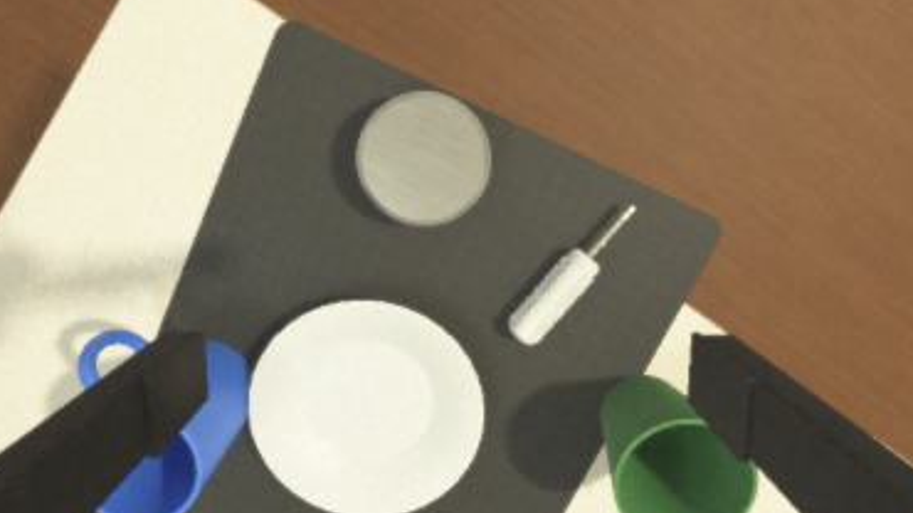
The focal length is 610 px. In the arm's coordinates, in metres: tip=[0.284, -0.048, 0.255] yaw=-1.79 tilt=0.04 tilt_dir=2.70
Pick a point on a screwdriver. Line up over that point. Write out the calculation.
Screwdriver: at (561, 289)
Going straight down, the gripper lands at: (450, 196)
Gap right in the picture ~ 0.074 m
Gap up in the picture ~ -0.064 m
Picture right, in the arm's axes = (cos(yaw), sin(yaw)) = (cos(-1.79), sin(-1.79)) = (-0.217, -0.976)
Picture up, in the arm's axes = (-sin(yaw), cos(yaw)) = (0.976, -0.217)
Move = gap right * picture right + gap up * picture up = 0.074 * (-0.217, -0.976) + (-0.064) * (0.976, -0.217) = (-0.079, -0.058) m
Target = tip + move = (0.284, -0.048) + (-0.079, -0.058) = (0.205, -0.106) m
Length of the move = sqrt((-0.079)**2 + (-0.058)**2) = 0.098 m
Lined up to begin with (within 0.02 m)? 0.098 >= 0.02, so no
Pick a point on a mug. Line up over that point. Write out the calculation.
Mug: at (208, 437)
Going straight down, the gripper lands at: (450, 196)
Gap right in the picture ~ -0.145 m
Gap up in the picture ~ -0.139 m
Picture right, in the arm's axes = (cos(yaw), sin(yaw)) = (cos(-1.79), sin(-1.79)) = (-0.217, -0.976)
Picture up, in the arm's axes = (-sin(yaw), cos(yaw)) = (0.976, -0.217)
Move = gap right * picture right + gap up * picture up = -0.145 * (-0.217, -0.976) + (-0.139) * (0.976, -0.217) = (-0.104, 0.172) m
Target = tip + move = (0.284, -0.048) + (-0.104, 0.172) = (0.180, 0.124) m
Length of the move = sqrt((-0.104)**2 + 0.172**2) = 0.201 m
Lined up to begin with (within 0.02 m)? 0.201 >= 0.02, so no
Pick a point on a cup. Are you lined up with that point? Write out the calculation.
Cup: at (672, 467)
Going straight down, the gripper lands at: (450, 196)
Gap right in the picture ~ 0.155 m
Gap up in the picture ~ -0.193 m
Picture right, in the arm's axes = (cos(yaw), sin(yaw)) = (cos(-1.79), sin(-1.79)) = (-0.217, -0.976)
Picture up, in the arm's axes = (-sin(yaw), cos(yaw)) = (0.976, -0.217)
Move = gap right * picture right + gap up * picture up = 0.155 * (-0.217, -0.976) + (-0.193) * (0.976, -0.217) = (-0.222, -0.109) m
Target = tip + move = (0.284, -0.048) + (-0.222, -0.109) = (0.062, -0.157) m
Length of the move = sqrt((-0.222)**2 + (-0.109)**2) = 0.247 m
Lined up (within 0.02 m)? 0.247 >= 0.02, so no
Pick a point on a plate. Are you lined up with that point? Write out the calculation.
Plate: at (366, 408)
Going straight down, the gripper lands at: (450, 196)
Gap right in the picture ~ -0.061 m
Gap up in the picture ~ -0.162 m
Picture right, in the arm's axes = (cos(yaw), sin(yaw)) = (cos(-1.79), sin(-1.79)) = (-0.217, -0.976)
Picture up, in the arm's axes = (-sin(yaw), cos(yaw)) = (0.976, -0.217)
Move = gap right * picture right + gap up * picture up = -0.061 * (-0.217, -0.976) + (-0.162) * (0.976, -0.217) = (-0.145, 0.095) m
Target = tip + move = (0.284, -0.048) + (-0.145, 0.095) = (0.139, 0.047) m
Length of the move = sqrt((-0.145)**2 + 0.095**2) = 0.173 m
Lined up (within 0.02 m)? 0.173 >= 0.02, so no
